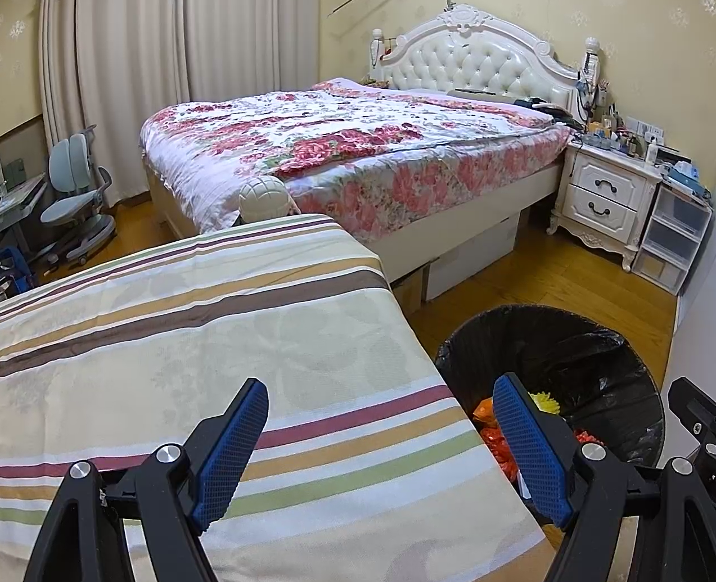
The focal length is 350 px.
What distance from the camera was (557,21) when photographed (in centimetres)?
136.8

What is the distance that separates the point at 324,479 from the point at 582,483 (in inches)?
5.93

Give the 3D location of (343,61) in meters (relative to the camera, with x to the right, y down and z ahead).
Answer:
(-0.178, -2.239, 2.835)

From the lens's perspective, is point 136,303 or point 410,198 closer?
point 136,303

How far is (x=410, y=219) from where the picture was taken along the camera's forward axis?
0.908 m

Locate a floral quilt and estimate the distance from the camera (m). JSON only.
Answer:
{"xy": [347, 140], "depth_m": 0.774}

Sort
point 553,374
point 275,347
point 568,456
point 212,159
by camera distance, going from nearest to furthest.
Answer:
point 568,456 < point 275,347 < point 553,374 < point 212,159

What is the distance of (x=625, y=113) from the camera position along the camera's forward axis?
1.354 m

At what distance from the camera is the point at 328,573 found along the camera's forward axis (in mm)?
130

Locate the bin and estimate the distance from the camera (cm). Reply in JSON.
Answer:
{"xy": [571, 353], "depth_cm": 38.1}

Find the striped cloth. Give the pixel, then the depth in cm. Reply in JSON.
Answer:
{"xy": [178, 365], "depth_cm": 24.6}

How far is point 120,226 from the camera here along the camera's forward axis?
2034 millimetres

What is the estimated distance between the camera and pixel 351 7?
2.411 meters

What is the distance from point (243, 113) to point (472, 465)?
1.762m

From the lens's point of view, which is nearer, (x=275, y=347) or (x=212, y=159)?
(x=275, y=347)

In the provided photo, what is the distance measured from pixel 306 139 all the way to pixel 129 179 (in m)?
2.294

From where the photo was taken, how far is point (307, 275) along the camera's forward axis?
0.342 metres

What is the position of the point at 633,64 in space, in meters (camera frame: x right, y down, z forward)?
(1.542, -1.318, 1.161)

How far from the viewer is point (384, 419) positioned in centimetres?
21.0

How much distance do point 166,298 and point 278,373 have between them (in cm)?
16.8
